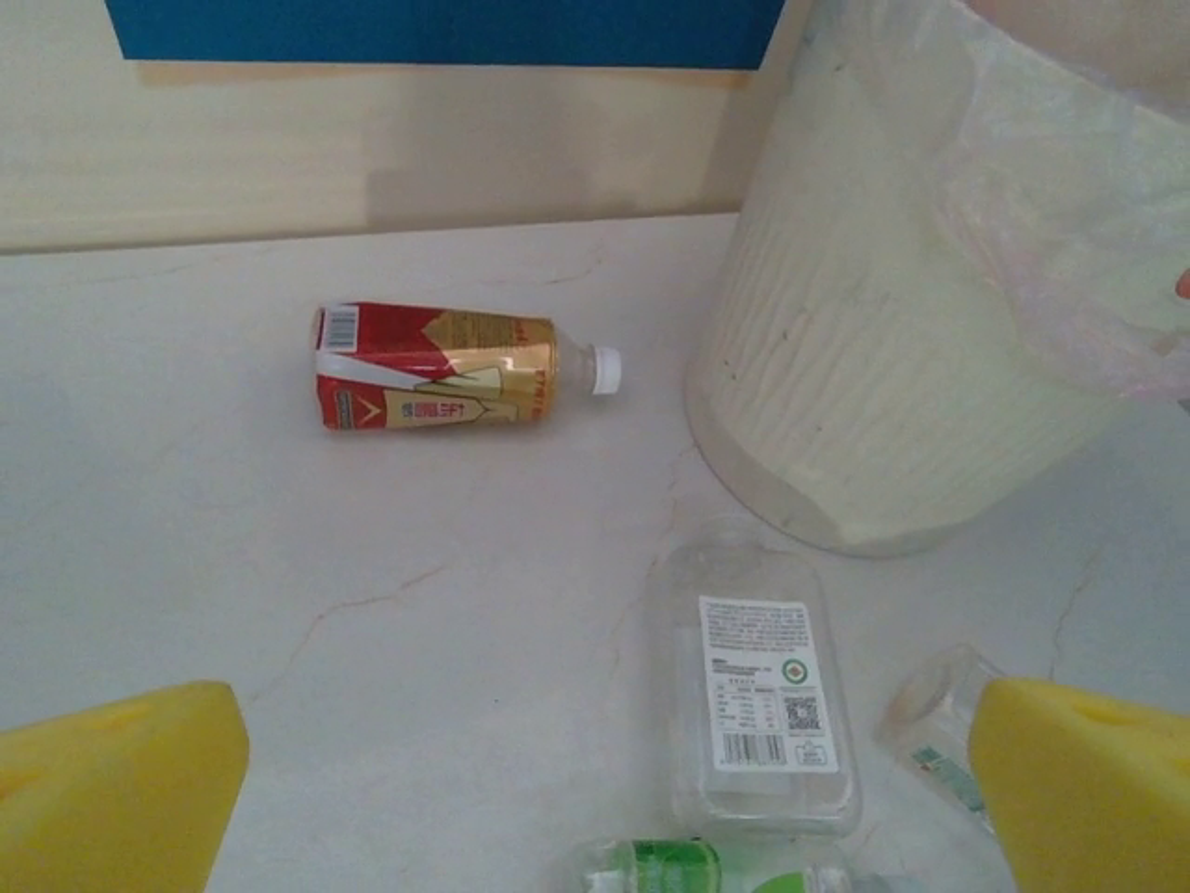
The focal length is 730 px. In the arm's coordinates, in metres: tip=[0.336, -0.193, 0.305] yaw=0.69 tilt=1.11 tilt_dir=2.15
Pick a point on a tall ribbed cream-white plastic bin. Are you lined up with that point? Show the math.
Tall ribbed cream-white plastic bin: at (960, 255)
Going straight down, the gripper lands: below the image
Offset right in the image ≈ 0.150 m
Offset up in the image ≈ 0.195 m
Image right, in the arm's axes = (cos(yaw), sin(yaw)) = (cos(0.69), sin(0.69)) = (0.771, 0.637)
Image up, in the arm's axes = (-sin(yaw), cos(yaw)) = (-0.637, 0.771)
Move = offset right · image right + offset up · image up = 0.150 · (0.771, 0.637) + 0.195 · (-0.637, 0.771) = (-0.009, 0.246) m
Goal = tip + move = (0.336, -0.193) + (-0.009, 0.246) = (0.327, 0.053) m
Length of the move = √((-0.009)² + 0.246²) = 0.246 m
Lined up (within 0.02 m)? 0.246 ≥ 0.02, so no
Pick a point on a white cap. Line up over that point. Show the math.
White cap: at (608, 367)
Going straight down, the gripper lands: below the image
Offset right in the image ≈ 0.054 m
Offset up in the image ≈ 0.286 m
Image right, in the arm's axes = (cos(yaw), sin(yaw)) = (cos(0.69), sin(0.69)) = (0.771, 0.637)
Image up, in the arm's axes = (-sin(yaw), cos(yaw)) = (-0.637, 0.771)
Move = offset right · image right + offset up · image up = 0.054 · (0.771, 0.637) + 0.286 · (-0.637, 0.771) = (-0.141, 0.255) m
Goal = tip + move = (0.336, -0.193) + (-0.141, 0.255) = (0.195, 0.062) m
Length of the move = √((-0.141)² + 0.255²) = 0.291 m
Lined up before the move (within 0.02 m)? 0.291 ≥ 0.02, so no
